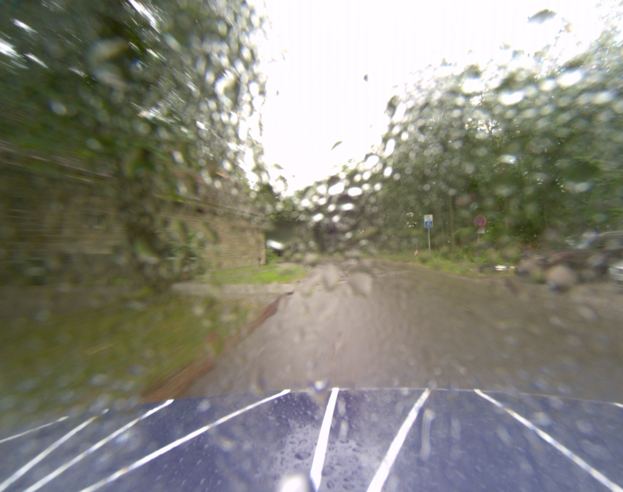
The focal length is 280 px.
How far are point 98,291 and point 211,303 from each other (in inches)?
189

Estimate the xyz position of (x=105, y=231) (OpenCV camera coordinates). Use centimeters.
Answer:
(-893, -60, 1299)

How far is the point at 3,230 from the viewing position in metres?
9.82

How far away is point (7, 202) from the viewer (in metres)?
9.95

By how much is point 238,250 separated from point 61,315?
17199 mm

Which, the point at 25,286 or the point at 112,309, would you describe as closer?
the point at 112,309

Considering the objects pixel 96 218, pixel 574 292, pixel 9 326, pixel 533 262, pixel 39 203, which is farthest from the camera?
pixel 96 218

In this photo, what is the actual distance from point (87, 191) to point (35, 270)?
151 inches

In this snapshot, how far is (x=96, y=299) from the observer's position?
29.3ft

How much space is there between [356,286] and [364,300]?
135 inches

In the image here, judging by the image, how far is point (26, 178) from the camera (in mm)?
10337

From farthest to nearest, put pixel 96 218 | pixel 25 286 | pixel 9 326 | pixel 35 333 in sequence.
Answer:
pixel 96 218 → pixel 25 286 → pixel 9 326 → pixel 35 333

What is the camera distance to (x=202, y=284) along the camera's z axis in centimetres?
1238

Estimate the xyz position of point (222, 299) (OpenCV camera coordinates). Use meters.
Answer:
(-2.95, 1.81, 9.63)

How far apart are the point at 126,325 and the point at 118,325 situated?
142 millimetres

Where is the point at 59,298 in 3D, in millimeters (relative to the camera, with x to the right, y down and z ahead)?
(-7397, 1559, 8907)

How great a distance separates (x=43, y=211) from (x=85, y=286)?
118 inches

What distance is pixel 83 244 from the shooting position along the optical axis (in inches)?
477

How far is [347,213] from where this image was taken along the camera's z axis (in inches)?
1679

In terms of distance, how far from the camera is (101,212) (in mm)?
12904

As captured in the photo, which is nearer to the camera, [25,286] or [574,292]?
[574,292]

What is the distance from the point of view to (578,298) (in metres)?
7.23
